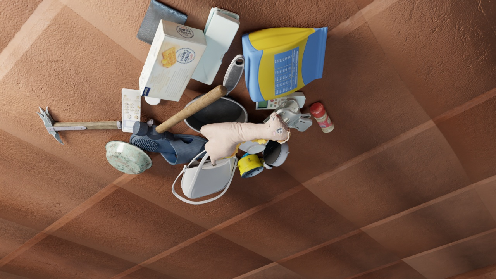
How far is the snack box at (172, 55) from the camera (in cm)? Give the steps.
Edge pixels: (186, 26), (159, 100)
Real span ≈ 19.4 cm
Apparent span = √((186 - 159)² + (100 - 26)²) = 79 px
Focal length ≈ 360 px
Distance = focal length × real span / apparent span = 360 × 19.4 / 79 = 88.4 cm
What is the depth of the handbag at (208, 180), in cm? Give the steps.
Edge pixels: (176, 177), (233, 177)
Real span ≈ 18.5 cm
Apparent span = 233 - 176 = 57 px
Distance = focal length × real span / apparent span = 360 × 18.5 / 57 = 116.8 cm
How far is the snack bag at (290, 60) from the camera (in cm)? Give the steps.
Edge pixels: (242, 52), (325, 52)
Real span ≈ 20.7 cm
Apparent span = 325 - 242 = 83 px
Distance = focal length × real span / apparent span = 360 × 20.7 / 83 = 89.8 cm
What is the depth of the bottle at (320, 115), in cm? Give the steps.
Edge pixels: (313, 103), (329, 132)
Real span ≈ 10.1 cm
Apparent span = √((329 - 313)² + (132 - 103)²) = 33 px
Distance = focal length × real span / apparent span = 360 × 10.1 / 33 = 110.2 cm
